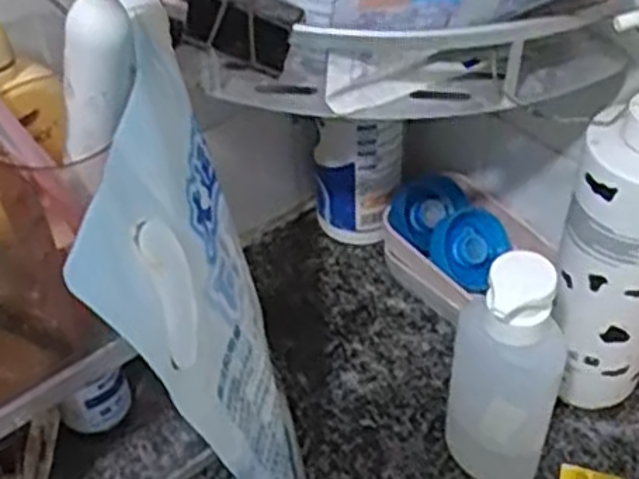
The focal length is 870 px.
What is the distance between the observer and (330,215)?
660 mm

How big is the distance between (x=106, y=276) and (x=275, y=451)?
0.530 feet

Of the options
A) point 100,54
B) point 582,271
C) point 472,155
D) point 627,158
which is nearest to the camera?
point 100,54

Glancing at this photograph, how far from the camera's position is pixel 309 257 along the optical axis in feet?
2.201

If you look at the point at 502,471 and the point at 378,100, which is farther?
the point at 502,471

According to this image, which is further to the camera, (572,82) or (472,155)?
(472,155)

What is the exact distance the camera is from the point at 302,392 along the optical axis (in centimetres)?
57.9

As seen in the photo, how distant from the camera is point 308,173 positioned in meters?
0.689

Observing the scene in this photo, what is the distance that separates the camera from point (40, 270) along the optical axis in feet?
1.236

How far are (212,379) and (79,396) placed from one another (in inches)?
7.20

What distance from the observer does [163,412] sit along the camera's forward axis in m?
0.574

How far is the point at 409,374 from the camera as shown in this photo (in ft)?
1.933

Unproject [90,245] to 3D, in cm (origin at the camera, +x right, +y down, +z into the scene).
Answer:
(-7.6, 0.2, 29.7)

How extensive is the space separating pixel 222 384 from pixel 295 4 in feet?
0.619

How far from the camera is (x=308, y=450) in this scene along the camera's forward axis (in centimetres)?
54.7

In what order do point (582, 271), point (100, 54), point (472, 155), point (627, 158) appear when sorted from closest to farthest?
1. point (100, 54)
2. point (627, 158)
3. point (582, 271)
4. point (472, 155)

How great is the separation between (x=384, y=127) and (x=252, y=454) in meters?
0.275

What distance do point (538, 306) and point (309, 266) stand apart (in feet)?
0.868

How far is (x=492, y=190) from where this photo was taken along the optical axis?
2.092 feet

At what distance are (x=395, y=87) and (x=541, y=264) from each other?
11.9 cm

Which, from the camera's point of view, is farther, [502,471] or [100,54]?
[502,471]

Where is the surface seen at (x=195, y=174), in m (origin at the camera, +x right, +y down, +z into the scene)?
(-0.053, -0.028, 0.378)

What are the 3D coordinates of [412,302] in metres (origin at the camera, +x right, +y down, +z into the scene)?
(0.068, 0.046, 0.632)
